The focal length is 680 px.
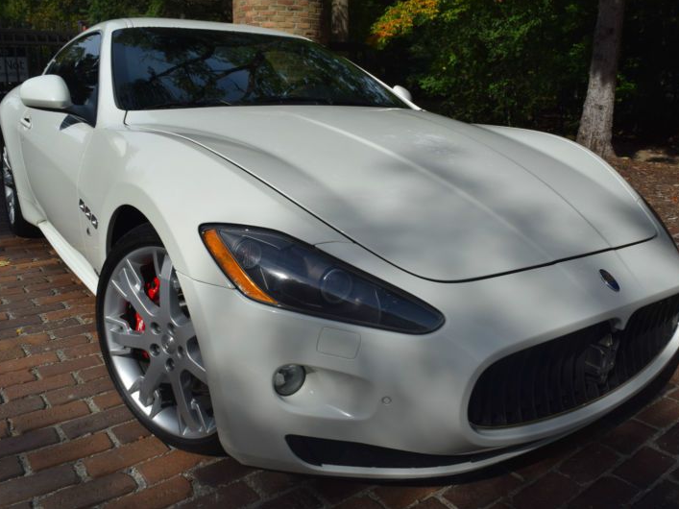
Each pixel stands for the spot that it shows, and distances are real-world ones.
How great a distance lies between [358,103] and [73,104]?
138 centimetres

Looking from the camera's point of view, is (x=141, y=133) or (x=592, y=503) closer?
(x=592, y=503)

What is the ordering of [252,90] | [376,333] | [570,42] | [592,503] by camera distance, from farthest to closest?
1. [570,42]
2. [252,90]
3. [592,503]
4. [376,333]

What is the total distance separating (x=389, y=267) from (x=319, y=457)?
57cm

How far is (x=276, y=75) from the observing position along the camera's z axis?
342cm

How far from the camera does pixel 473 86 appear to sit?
462 inches

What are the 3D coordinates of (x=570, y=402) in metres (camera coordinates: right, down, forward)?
(0.68, 0.44, 1.99)

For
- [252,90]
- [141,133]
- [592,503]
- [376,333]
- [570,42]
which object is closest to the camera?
[376,333]

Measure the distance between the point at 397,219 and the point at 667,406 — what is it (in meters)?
1.47

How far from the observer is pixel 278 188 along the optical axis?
6.94ft

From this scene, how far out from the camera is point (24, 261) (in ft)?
14.7

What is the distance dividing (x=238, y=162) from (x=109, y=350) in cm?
89

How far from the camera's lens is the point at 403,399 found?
1766mm

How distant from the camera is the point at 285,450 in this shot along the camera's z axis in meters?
1.90

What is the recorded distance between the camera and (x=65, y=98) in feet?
10.0

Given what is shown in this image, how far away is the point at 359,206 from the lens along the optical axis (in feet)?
6.92

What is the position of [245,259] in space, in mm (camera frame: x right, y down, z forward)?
(-262, 15, 1899)

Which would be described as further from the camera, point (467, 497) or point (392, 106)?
point (392, 106)

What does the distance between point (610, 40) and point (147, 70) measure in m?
7.01

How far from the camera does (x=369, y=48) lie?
1269 centimetres

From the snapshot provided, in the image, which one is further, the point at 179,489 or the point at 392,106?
the point at 392,106

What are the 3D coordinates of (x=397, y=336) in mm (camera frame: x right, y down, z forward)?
(149, 213, 1755)

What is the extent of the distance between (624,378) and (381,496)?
87cm
